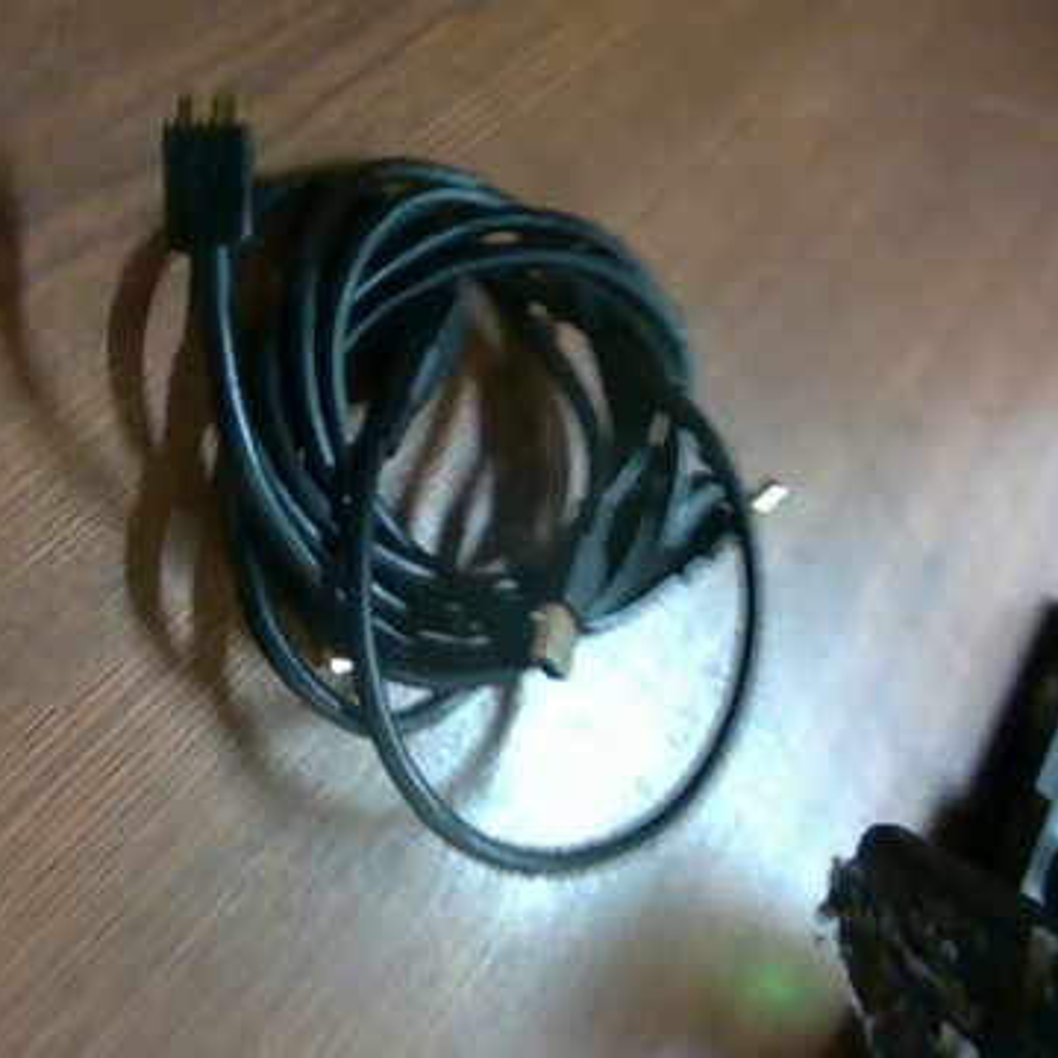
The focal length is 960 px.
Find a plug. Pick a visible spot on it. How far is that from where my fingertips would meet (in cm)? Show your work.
Where the fingertips would meet: at (397, 868), depth ≈ 9.5 cm
Plug: at (207, 133), depth ≈ 16.4 cm
Forward = object depth − fingertip depth = 16.4 − 9.5 = 6.9 cm
Right of the fingertips ≈ -3.4 cm
Down from the fingertips ≈ -10.2 cm
Distance = √(forward² + right² + down²) = √(6.9² + (-3.4)² + (-10.2)²) = 12.8 cm
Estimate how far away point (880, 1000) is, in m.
0.089
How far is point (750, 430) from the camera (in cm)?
29.9
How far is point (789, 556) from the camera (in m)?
0.304
